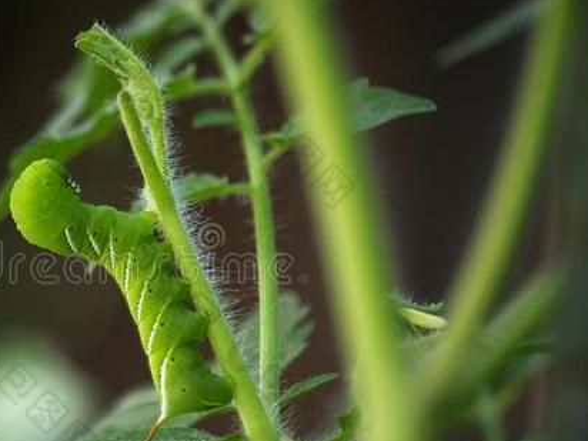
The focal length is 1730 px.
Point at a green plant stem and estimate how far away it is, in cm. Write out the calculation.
Location: (257, 200)
Edges: (194, 0), (274, 414)
Span in the image = sqrt((274 - 194)**2 + (414 - 0)**2) = 422 px
True span ~ 7.6 cm
Distance = focal length * true span / span in the image = 1730 * 7.6 / 422 = 31.2 cm
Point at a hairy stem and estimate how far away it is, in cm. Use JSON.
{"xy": [216, 318], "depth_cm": 29.1}
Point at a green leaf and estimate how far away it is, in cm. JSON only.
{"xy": [80, 112], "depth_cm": 38.2}
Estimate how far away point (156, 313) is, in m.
0.331
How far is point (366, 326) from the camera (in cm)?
20.6
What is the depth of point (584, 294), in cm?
19.9
